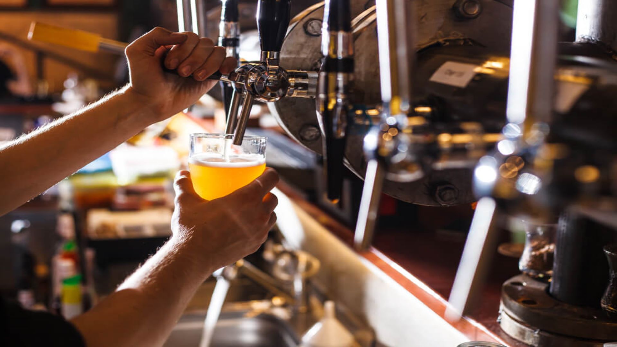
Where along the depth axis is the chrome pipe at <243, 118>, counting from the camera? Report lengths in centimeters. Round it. 95
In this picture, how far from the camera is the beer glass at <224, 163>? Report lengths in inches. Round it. 42
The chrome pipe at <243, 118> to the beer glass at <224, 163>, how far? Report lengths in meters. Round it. 0.13
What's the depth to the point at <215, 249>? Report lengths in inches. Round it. 40
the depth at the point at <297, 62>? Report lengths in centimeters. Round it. 98
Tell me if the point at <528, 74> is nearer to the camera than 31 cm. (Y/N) N
